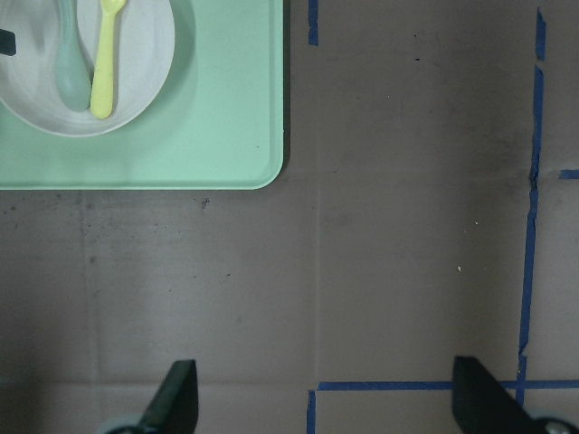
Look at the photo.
**Question:** Project the fingertip-to-plate at (146, 24) vector onto the approach axis: how long is it?
**Answer:** 285 millimeters.

**Question:** Align with the plate at (146, 24): left or right?
**Answer:** Left.

**Question:** Give the vertical distance between the gripper's pointing direction and the plate at (146, 24) in the hand-mounted camera view.
**Answer:** Up by 225 millimeters.

